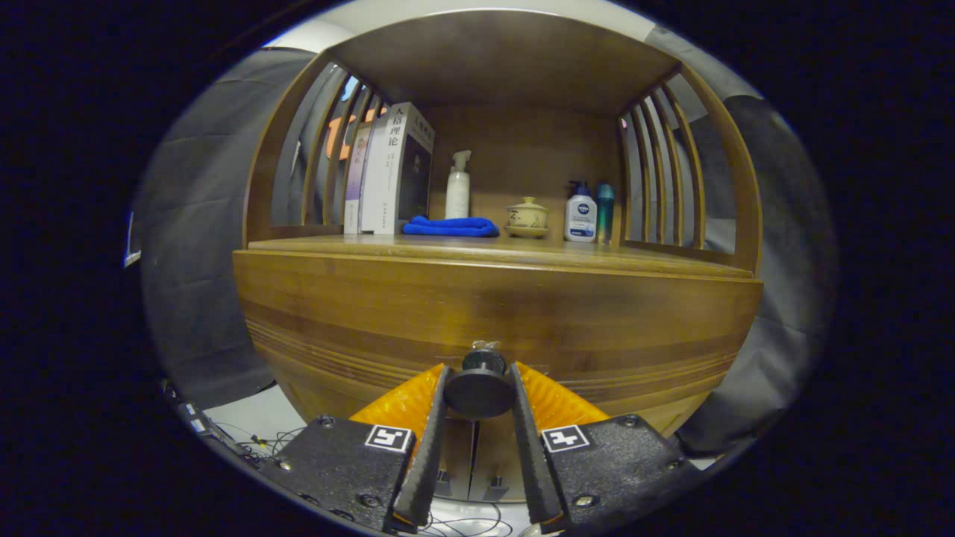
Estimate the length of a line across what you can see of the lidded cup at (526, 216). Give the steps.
True size: about 7.1 cm
Opposite edges: (509, 215), (549, 219)
Size in pixels = sqrt((549 - 509)^2 + (219 - 215)^2) = 40 px
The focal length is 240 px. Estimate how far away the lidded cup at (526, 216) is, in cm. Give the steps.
Depth = focal length * true size / size in pixels = 240 * 7.1 / 40 = 42.6 cm
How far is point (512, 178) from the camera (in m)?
0.459
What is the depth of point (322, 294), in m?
0.149
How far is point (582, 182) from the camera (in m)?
0.422
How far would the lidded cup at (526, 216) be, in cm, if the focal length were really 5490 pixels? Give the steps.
Depth = focal length * true size / size in pixels = 5490 * 7.1 / 40 = 974.5 cm
